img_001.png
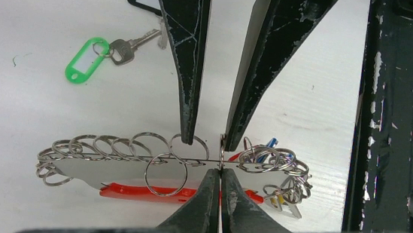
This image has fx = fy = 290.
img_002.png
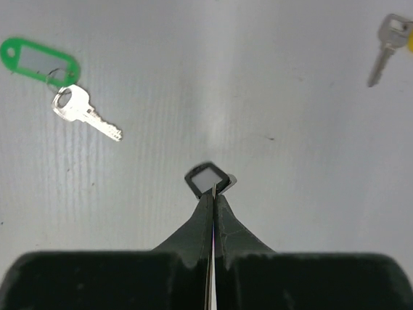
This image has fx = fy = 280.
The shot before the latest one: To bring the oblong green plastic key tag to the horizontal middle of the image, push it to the right.
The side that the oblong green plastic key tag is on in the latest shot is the left.
